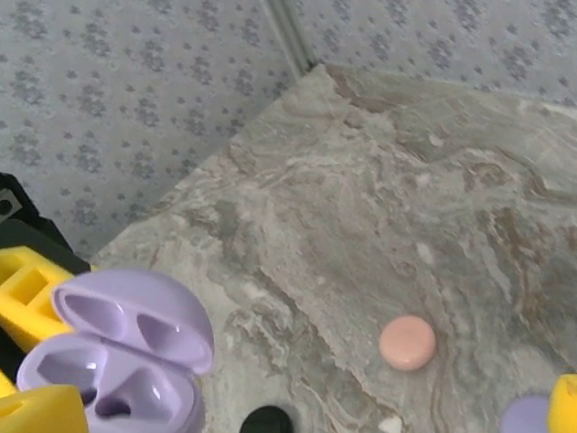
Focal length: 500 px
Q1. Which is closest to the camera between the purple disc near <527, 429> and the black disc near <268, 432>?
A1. purple disc

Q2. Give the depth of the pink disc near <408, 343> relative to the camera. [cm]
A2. 42.4

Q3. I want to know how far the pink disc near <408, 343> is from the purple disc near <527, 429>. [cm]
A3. 11.3

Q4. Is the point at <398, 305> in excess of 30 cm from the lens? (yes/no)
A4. Yes.

